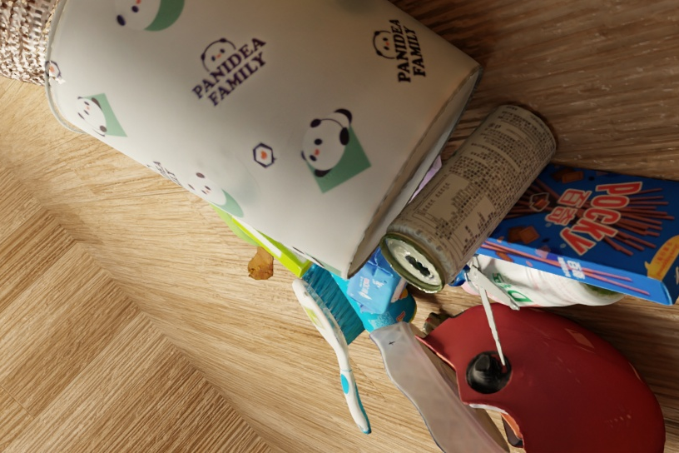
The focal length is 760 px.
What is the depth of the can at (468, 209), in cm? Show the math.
Endpoints: (538, 115), (403, 278)
Real size ≈ 15.3 cm
Size in pixels = √((538 − 403)² + (278 − 115)²) = 212 px
Depth = focal length × real size ÷ size in pixels = 760 × 15.3 ÷ 212 = 54.8 cm
